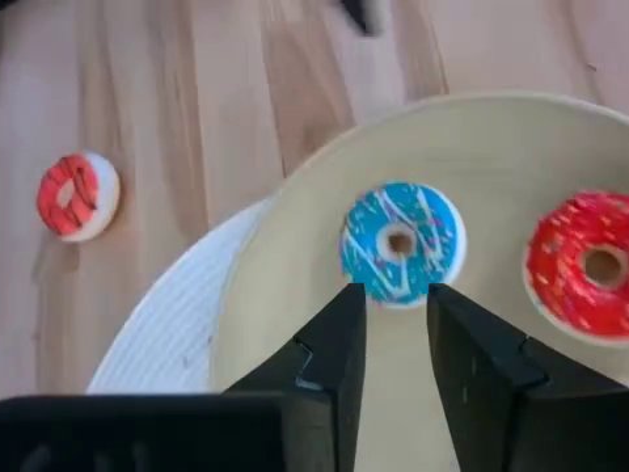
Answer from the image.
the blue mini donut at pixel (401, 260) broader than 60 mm no
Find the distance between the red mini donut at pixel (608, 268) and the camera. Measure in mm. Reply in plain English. Roughly 136 mm from the viewpoint.
